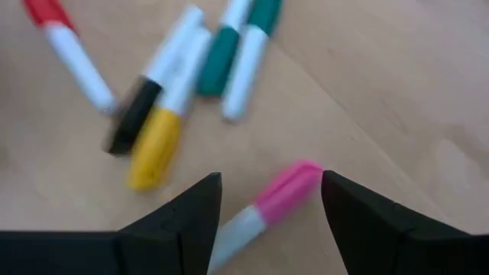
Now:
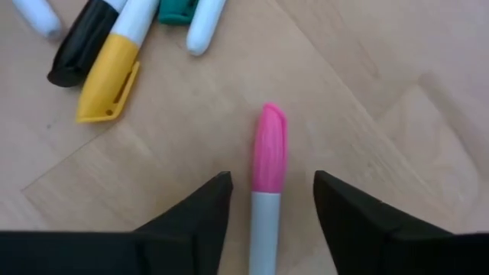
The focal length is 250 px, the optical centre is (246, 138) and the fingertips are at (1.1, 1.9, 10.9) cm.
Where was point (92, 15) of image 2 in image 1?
[144, 95]
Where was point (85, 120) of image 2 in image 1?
[137, 185]
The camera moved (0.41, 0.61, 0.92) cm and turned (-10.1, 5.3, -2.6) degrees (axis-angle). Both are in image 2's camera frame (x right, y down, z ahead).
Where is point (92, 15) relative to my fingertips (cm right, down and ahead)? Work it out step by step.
Same point in image 1: (144, 95)
Lens distortion: small
Without the rotation = (144, 95) rotated by (10.1, -5.3, 2.6) degrees = (113, 39)
Shift in y = 39 − 15 = 24 px
Pixels from centre = 39 − 138 = -99 px
Depth = (focal length × move down − pixels from centre × move ahead) / shift = (250 × 0.61 − (-99) × 0.92) / 24 = (152.5 − (-91.08)) / 24 = 243.58 / 24 = 10.1 cm
Right of the camera = (x − centre x) × depth / focal length = (92 − 246) × 10.1 / 250 = -6.2 cm
Down from the camera = (y − centre y) × depth / focal length = (15 − 138) × 10.1 / 250 = -5.0 cm
From the fingertips = (right, down, depth) − fingertips = (-6.2, -5.0, 10.1) − (1.1, 1.9, 10.9) = (-7.3, -6.9, -0.8) cm
Would closing now pinch that exact spot? no
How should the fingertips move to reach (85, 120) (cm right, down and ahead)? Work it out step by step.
Same point in image 1: (137, 185)
Lens distortion: small
Without the rotation = (137, 185) rotated by (10.1, -5.3, 2.6) degrees = (109, 136)
Shift in x = 109 − 85 = 24 px
Pixels from centre = 109 − 246 = -137 px
Depth = (focal length × move right − pixels from centre × move ahead) / shift = (250 × 0.41 − (-137) × 0.92) / 24 = (102.5 − (-126.04)) / 24 = 228.54 / 24 = 9.5 cm
Right of the camera = (x − centre x) × depth / focal length = (85 − 246) × 9.5 / 250 = -6.1 cm
Down from the camera = (y − centre y) × depth / focal length = (120 − 138) × 9.5 / 250 = -0.7 cm
From the fingertips = (right, down, depth) − fingertips = (-6.1, -0.7, 9.5) − (1.1, 1.9, 10.9) = (-7.2, -2.6, -1.4) cm
Would closing now pinch that exact spot? no
